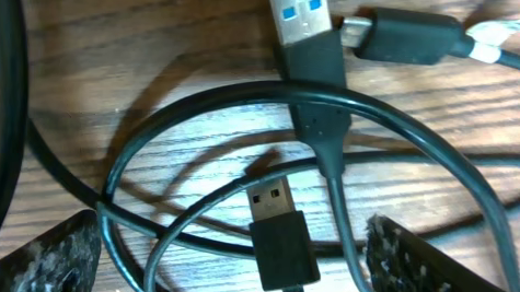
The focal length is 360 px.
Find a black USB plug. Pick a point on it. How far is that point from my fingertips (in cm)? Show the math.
Where the fingertips would meet: at (235, 231), depth: about 9.5 cm
Black USB plug: at (285, 256), depth: about 9.1 cm
Ahead = object depth - fingertip depth = 9.1 - 9.5 = -0.4 cm
Right of the fingertips: about 1.3 cm
Down from the fingertips: about 0.5 cm
Total distance = sqrt(ahead^2 + right^2 + down^2) = sqrt((-0.4)^2 + 1.3^2 + 0.5^2) = 1.4 cm
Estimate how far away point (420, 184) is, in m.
0.111
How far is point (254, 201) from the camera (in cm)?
10.0
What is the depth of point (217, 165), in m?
0.103
